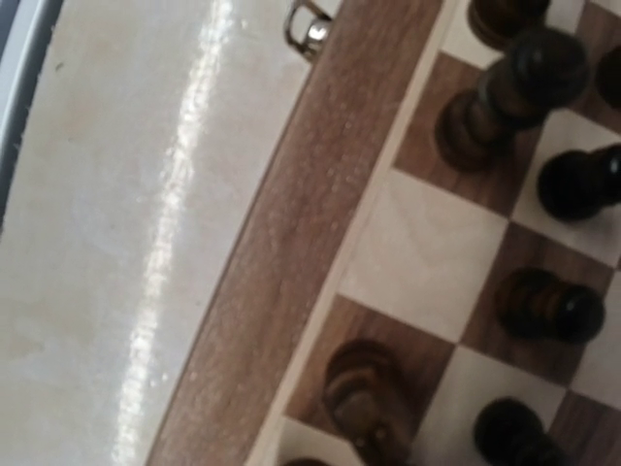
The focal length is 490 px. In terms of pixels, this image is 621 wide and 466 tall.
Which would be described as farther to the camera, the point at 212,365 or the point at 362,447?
the point at 212,365

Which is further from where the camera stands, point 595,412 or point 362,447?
point 595,412

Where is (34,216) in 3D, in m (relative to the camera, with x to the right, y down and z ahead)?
(-0.082, -0.005, 0.139)

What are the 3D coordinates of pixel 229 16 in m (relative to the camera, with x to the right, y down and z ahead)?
(-0.022, -0.064, 0.138)

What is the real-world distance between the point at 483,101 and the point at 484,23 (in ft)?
0.122

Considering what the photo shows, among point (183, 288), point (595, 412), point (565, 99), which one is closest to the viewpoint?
point (565, 99)

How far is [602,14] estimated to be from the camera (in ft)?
0.355

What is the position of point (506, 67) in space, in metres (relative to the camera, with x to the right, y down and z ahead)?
(0.029, -0.024, 0.067)

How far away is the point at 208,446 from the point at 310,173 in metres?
0.068

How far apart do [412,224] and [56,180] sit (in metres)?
0.104

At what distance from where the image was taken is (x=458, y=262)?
10.8 cm

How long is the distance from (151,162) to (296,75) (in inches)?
1.89

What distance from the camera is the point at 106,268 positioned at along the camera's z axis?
0.137 metres

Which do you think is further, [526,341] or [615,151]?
[526,341]

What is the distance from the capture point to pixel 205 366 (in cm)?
11.1

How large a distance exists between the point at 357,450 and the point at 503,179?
7.0 cm

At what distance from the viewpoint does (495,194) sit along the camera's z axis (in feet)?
0.356

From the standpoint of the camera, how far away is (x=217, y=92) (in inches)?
5.40

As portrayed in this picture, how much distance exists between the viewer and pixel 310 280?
110 millimetres

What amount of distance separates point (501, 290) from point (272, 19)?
0.097m

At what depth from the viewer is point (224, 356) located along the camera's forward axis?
0.110 metres

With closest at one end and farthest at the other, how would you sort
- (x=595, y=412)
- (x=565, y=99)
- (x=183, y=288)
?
(x=565, y=99), (x=595, y=412), (x=183, y=288)

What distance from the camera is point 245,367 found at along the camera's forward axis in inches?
4.33
